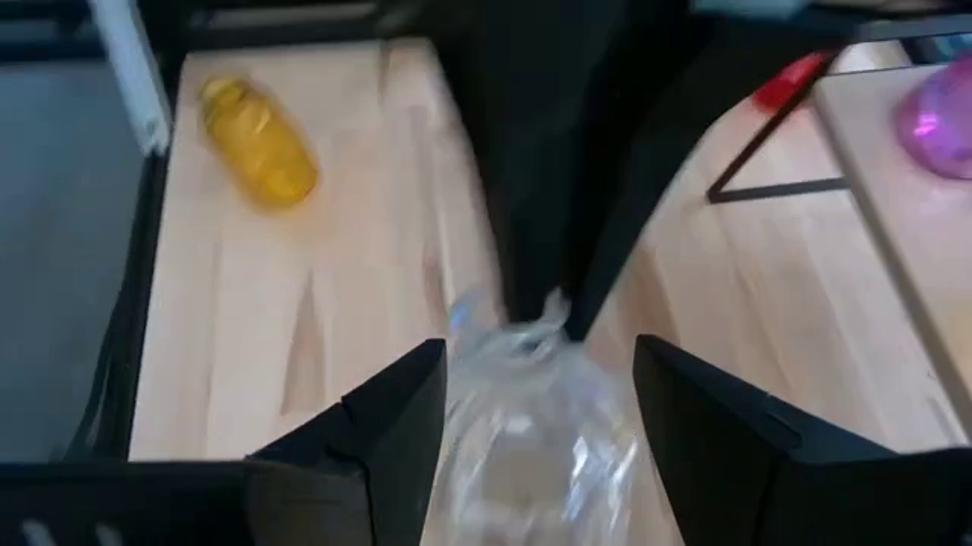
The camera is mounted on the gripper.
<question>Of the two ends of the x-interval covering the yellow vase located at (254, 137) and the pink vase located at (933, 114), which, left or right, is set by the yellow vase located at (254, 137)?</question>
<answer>left</answer>
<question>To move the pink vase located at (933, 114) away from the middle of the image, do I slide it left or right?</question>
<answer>right</answer>
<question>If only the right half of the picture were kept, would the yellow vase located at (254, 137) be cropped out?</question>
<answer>yes</answer>
